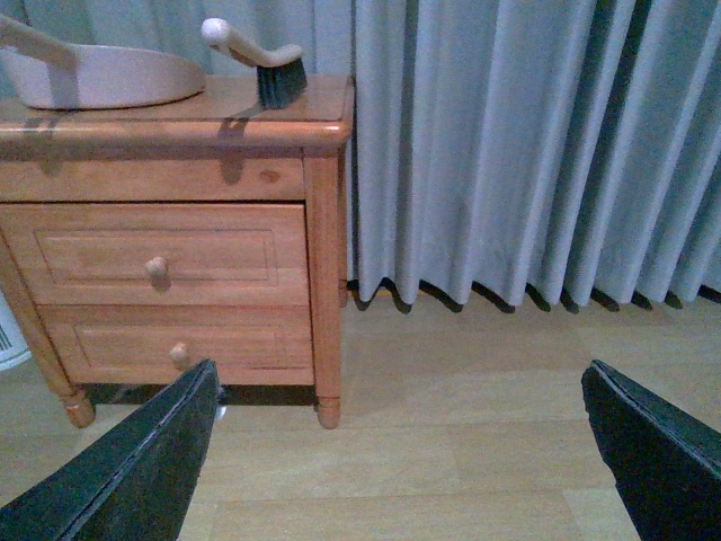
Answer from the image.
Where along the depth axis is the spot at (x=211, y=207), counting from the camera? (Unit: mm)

Somewhere near 534 mm.

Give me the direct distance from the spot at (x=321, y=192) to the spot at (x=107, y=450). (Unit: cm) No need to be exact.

About 47 cm.

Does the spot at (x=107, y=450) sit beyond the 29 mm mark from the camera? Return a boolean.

true

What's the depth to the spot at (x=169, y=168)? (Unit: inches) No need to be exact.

I'd estimate 20 in.

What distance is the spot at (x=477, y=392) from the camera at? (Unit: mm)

Depth: 838 mm.

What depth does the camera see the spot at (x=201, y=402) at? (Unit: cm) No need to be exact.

Depth: 9 cm.

